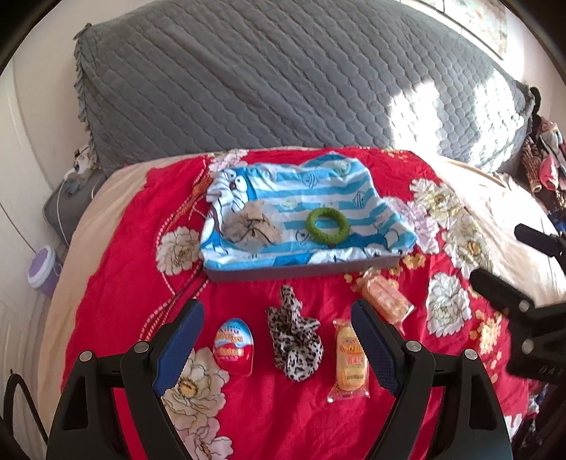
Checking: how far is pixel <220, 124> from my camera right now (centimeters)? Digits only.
55.8
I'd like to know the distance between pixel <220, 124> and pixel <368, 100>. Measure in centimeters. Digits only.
45.2
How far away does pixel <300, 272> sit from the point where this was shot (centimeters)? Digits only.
31.3
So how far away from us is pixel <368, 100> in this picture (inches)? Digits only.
20.8
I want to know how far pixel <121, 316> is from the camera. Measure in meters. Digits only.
0.266
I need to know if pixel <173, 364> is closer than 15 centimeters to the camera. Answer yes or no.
yes
